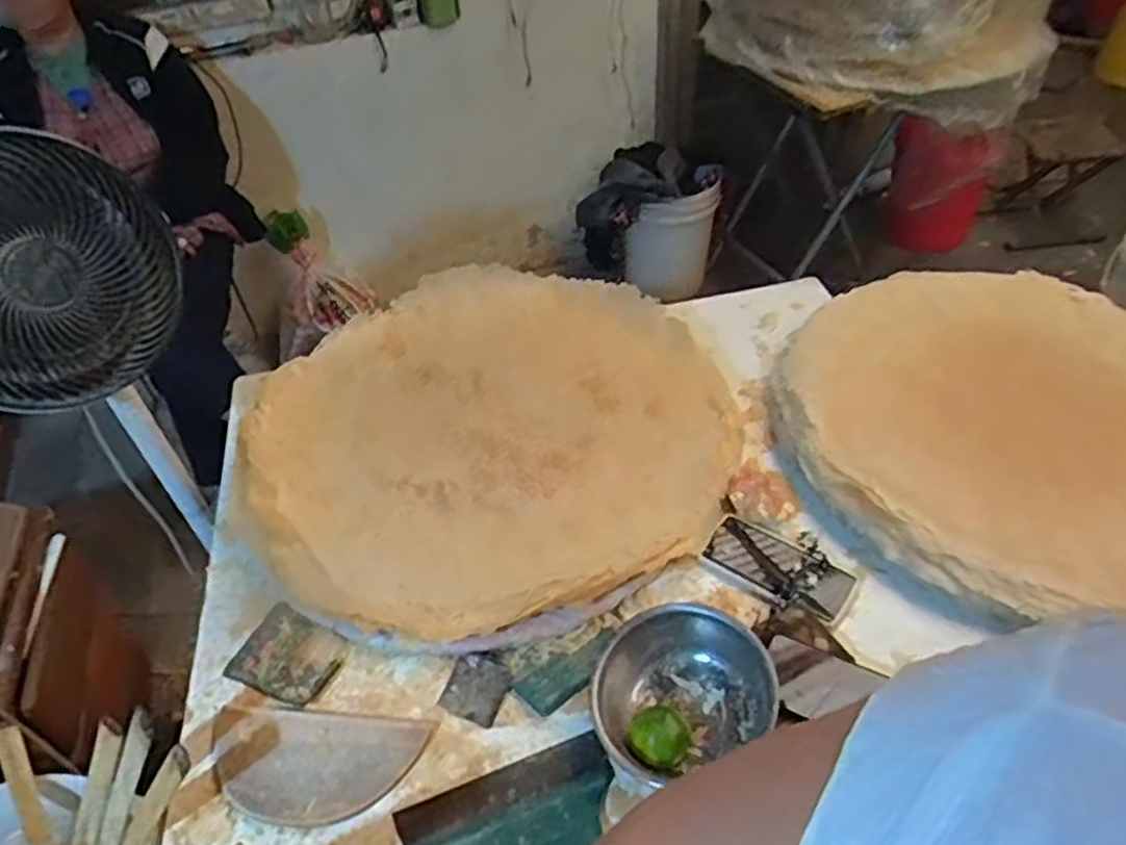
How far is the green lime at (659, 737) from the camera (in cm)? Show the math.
Opposite edges: (660, 704), (660, 770)
True size ≈ 6.1 cm
Apparent size = 770 − 704 = 66 px
Focal length ≈ 750 px
Depth = focal length × true size ÷ apparent size = 750 × 6.1 ÷ 66 = 69.3 cm
